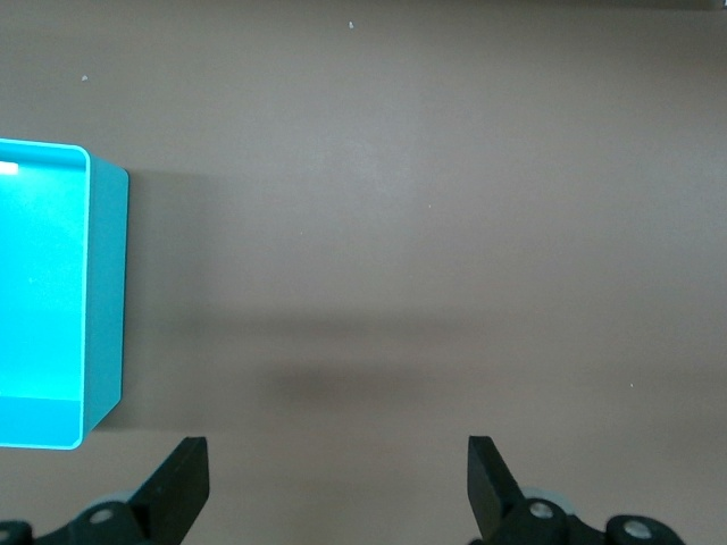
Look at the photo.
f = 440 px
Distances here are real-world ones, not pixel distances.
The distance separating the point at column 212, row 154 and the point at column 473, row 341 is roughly 408 mm.
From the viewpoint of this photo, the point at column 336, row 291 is 567 mm away.
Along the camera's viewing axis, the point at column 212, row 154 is 540 mm out.
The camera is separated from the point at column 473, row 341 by 584 mm.
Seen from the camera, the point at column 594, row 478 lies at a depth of 616 mm.
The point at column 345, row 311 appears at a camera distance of 571 mm.
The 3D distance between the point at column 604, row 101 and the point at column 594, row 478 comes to 512 mm.
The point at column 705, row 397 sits 611 mm from the camera.
